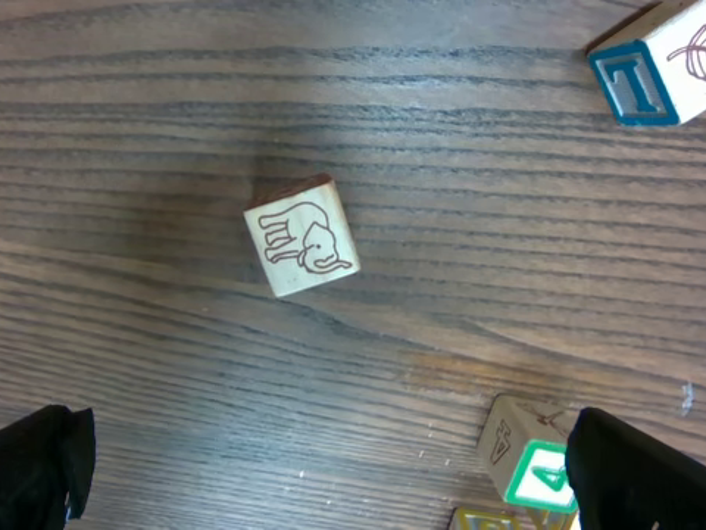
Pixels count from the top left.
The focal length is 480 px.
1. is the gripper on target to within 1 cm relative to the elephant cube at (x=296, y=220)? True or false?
false
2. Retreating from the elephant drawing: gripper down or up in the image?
down
